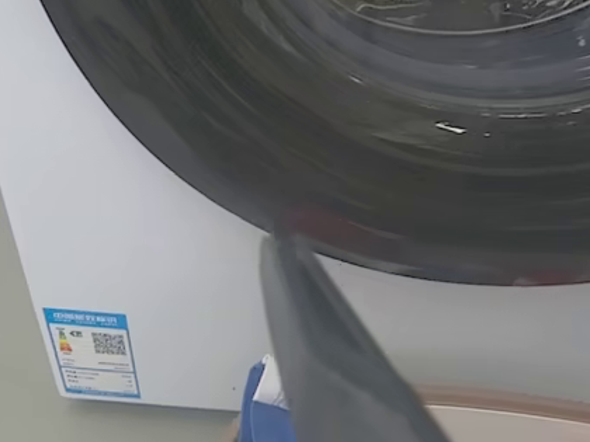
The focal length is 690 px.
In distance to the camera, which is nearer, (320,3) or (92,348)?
(320,3)

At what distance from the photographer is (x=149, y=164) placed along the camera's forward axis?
0.427 m

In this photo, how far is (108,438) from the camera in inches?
23.42

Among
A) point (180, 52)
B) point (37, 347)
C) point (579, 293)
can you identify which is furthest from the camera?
point (37, 347)

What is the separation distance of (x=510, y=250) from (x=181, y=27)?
0.217 meters

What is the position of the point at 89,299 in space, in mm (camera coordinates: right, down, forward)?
(-157, 61, 509)

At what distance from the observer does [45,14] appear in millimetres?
360

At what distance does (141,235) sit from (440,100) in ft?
0.684

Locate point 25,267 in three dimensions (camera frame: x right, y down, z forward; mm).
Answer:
(-199, 35, 488)

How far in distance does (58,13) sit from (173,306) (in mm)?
247

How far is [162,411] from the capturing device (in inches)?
24.32

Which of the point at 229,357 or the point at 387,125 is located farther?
the point at 229,357

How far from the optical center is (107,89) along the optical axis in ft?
1.180

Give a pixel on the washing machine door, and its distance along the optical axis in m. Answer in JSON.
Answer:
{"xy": [527, 6], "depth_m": 0.412}

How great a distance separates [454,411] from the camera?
47.3 centimetres

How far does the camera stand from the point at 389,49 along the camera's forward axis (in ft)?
1.346

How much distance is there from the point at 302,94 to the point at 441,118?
7.7 centimetres

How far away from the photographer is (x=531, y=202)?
0.397m
